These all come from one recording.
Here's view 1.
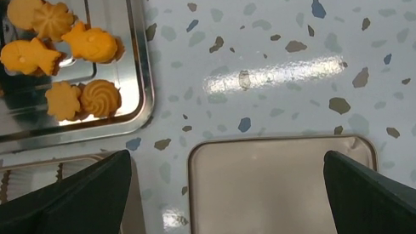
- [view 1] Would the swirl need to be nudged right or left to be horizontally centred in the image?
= right
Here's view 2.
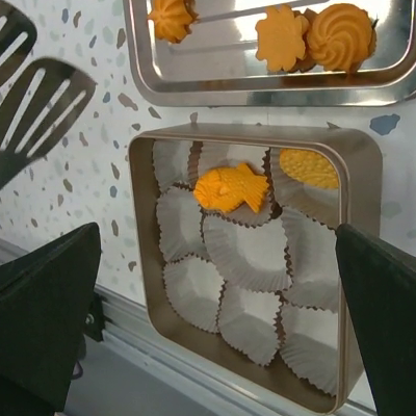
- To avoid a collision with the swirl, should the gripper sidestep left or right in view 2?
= left
